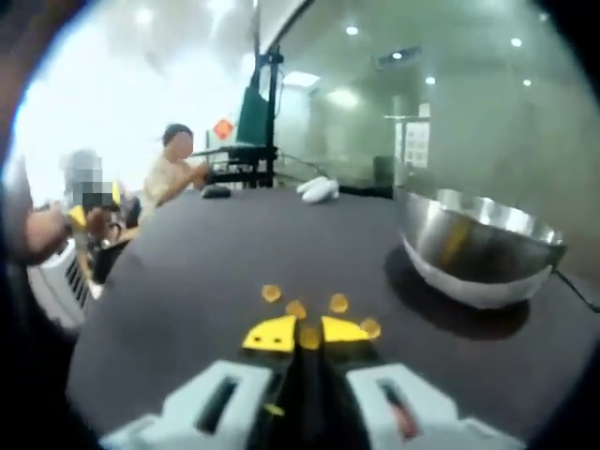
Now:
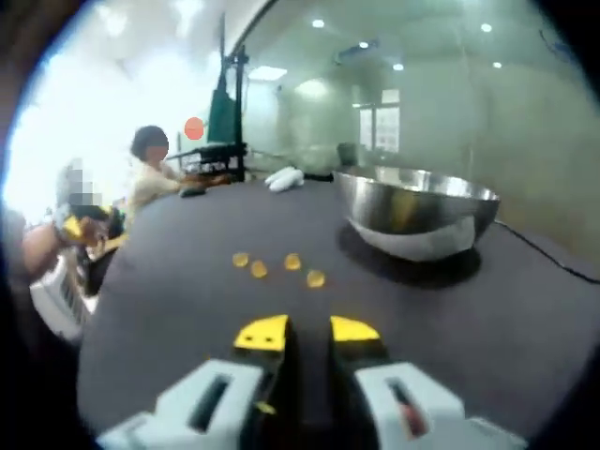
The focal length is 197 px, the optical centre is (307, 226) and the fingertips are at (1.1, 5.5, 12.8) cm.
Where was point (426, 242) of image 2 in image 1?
[480, 283]
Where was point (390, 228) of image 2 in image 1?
[447, 262]
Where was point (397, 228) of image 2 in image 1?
[454, 263]
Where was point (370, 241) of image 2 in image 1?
[422, 276]
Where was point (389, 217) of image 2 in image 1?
[448, 249]
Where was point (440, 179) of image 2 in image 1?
[499, 210]
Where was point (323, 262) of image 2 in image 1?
[355, 289]
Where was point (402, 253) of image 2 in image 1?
[452, 292]
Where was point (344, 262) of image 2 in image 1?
[382, 293]
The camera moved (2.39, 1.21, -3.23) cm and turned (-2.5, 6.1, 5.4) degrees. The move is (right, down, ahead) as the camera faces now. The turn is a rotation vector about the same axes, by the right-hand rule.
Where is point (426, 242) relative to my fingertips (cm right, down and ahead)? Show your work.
In image 1: (480, 283)
Lens distortion: too large to triangulate
Depth ≈ 13.7 cm
Right of the camera ≈ 9.5 cm
Down from the camera ≈ 1.3 cm
Offset = (right, down, depth) - fingertips = (9.5, 1.3, 13.7) - (1.1, 5.5, 12.8) = (8.4, -4.2, 0.9) cm
Between the fingers? no
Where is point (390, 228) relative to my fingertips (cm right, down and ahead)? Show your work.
In image 1: (447, 262)
Lens distortion: too large to triangulate
Depth ≈ 15.3 cm
Right of the camera ≈ 6.8 cm
Down from the camera ≈ 0.1 cm
Offset = (right, down, depth) - fingertips = (6.8, 0.1, 15.3) - (1.1, 5.5, 12.8) = (5.7, -5.4, 2.5) cm
Between the fingers? no
